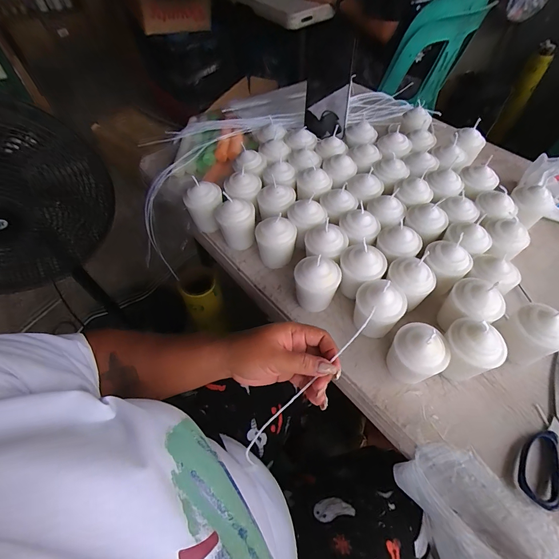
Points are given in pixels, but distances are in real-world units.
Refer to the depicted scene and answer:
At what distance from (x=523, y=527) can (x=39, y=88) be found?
2.502m

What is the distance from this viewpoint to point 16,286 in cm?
74.9

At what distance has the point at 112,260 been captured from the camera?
4.219 ft

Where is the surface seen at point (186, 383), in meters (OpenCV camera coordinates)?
(-0.102, 0.114, 0.349)

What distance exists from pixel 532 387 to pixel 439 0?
121.7 cm

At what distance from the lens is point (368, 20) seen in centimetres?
114.2

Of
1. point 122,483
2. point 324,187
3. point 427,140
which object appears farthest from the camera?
point 427,140

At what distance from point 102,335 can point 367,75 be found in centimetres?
147.4

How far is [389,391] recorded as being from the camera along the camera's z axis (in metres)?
0.370

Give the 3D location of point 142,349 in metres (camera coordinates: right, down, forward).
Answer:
(-0.152, 0.078, 0.352)

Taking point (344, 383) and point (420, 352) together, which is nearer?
point (420, 352)

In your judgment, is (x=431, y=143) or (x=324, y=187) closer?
(x=324, y=187)

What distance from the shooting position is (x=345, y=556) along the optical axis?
1.239 ft

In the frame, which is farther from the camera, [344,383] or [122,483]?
[344,383]

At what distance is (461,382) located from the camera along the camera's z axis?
0.373m

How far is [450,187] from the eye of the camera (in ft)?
1.611

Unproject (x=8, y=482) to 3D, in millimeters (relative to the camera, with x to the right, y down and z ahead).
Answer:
(-145, 108, 170)

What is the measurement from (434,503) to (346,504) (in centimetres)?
13.2

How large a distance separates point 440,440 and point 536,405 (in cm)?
12.2

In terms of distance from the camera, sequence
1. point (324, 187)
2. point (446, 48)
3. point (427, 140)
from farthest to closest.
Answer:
point (446, 48) → point (427, 140) → point (324, 187)

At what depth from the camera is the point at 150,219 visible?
0.635 metres

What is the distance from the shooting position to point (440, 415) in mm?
353

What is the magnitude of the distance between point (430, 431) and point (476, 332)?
11.8 centimetres
